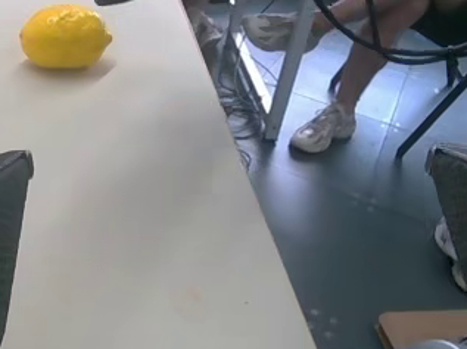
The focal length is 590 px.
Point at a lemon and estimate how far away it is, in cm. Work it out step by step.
Location: (64, 37)
Edge pixels: (19, 36), (111, 36)
Size in the image = 111 - 19 = 92 px
True size ≈ 7.4 cm
Depth = focal length · true size / size in the image = 590 · 7.4 / 92 = 47.5 cm
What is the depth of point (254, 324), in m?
0.30
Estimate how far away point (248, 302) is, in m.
0.31
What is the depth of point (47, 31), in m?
0.47
